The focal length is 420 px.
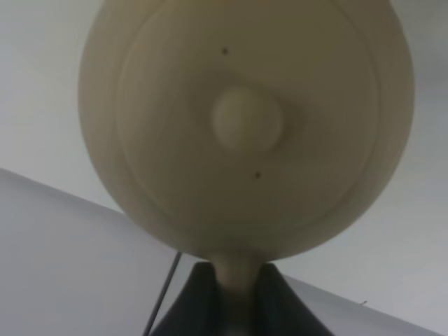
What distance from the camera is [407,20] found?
0.162m

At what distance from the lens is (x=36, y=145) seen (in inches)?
11.53

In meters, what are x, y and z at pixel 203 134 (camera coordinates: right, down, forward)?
(-0.006, -0.009, 0.108)

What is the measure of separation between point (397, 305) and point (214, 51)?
300mm

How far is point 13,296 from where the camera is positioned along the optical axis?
359mm

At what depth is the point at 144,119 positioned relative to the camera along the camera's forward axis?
0.351 feet

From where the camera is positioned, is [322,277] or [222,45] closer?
[222,45]

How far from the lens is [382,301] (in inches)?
13.19

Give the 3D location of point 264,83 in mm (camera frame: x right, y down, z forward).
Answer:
(9, -22, 104)

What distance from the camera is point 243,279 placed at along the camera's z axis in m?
0.109

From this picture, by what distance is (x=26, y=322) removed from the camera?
0.367 m

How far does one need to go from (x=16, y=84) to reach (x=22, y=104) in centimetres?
1.8

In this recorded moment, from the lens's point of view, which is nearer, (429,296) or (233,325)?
(233,325)

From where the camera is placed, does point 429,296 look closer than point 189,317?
No

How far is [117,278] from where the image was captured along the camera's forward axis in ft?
1.154

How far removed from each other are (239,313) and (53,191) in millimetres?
262

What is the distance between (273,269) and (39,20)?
166mm
